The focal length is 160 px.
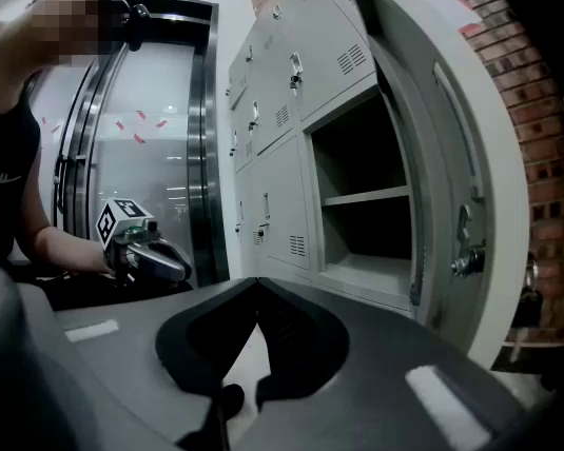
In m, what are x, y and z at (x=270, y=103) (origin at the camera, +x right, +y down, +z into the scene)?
(-0.035, -0.488, 0.530)

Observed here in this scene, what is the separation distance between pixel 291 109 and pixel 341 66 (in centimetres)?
21.0

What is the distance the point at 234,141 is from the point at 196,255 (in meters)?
0.763

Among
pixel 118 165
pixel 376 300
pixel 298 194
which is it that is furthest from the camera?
pixel 118 165

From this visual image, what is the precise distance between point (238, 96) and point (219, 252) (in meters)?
0.949

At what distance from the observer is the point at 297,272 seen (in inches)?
20.78

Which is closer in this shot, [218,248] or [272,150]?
[272,150]

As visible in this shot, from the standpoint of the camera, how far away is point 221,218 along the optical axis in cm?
89.7

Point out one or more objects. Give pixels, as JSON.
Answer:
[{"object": "door", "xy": [450, 151]}]

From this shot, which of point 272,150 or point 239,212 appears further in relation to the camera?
point 239,212

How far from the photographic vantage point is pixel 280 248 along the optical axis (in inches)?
23.23

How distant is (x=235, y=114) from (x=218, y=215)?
0.634 m

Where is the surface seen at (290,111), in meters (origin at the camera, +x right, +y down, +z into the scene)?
(0.038, -0.381, 0.456)

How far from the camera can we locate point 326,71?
316 mm

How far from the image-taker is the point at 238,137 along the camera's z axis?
79.0cm

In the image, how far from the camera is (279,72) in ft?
1.487

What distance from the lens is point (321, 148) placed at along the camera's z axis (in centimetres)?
45.9

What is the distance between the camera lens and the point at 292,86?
40.0 centimetres
